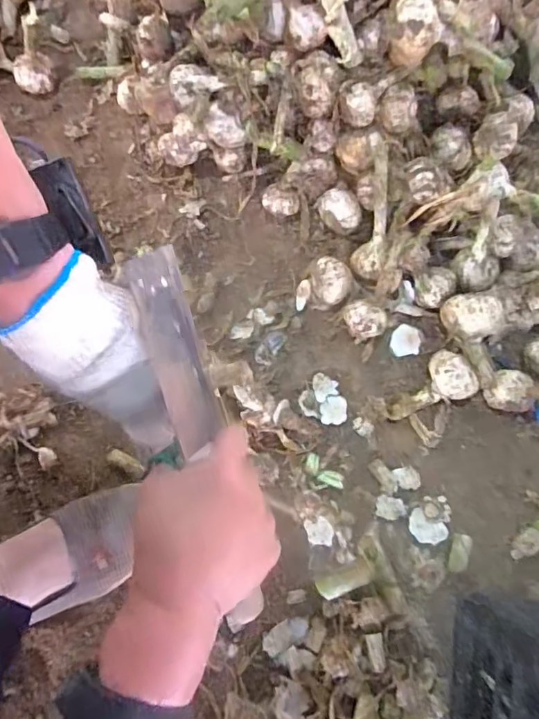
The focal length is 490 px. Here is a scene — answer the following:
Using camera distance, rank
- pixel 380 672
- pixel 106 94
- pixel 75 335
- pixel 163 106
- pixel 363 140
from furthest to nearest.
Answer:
pixel 106 94
pixel 163 106
pixel 363 140
pixel 380 672
pixel 75 335

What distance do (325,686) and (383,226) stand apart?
46.2 centimetres

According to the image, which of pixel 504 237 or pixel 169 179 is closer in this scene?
pixel 504 237

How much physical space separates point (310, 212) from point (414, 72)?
17.7cm

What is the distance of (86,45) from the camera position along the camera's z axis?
662 mm

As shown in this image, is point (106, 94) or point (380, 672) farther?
point (106, 94)

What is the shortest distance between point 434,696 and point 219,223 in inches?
21.36

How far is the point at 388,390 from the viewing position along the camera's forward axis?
550mm

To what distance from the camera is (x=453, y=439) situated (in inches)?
21.09

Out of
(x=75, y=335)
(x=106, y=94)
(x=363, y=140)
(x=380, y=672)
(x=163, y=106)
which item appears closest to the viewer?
(x=75, y=335)

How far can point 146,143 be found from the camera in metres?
0.63

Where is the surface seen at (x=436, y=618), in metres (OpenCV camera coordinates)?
(0.165, 0.255, 0.487)

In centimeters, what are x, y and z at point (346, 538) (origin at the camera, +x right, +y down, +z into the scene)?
(7.7, 17.8, 49.0)

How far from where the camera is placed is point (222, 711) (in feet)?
1.50

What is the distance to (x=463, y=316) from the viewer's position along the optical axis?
52.2 centimetres

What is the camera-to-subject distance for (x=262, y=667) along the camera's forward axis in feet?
1.52

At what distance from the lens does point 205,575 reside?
0.890 feet

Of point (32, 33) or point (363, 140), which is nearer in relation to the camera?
point (363, 140)

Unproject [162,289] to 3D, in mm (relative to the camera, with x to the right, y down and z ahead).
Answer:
(-67, -44, 307)

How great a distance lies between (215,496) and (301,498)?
0.24 meters

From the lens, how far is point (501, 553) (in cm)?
50.5

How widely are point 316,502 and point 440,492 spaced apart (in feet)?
0.44

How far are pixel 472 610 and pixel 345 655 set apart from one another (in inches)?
5.04
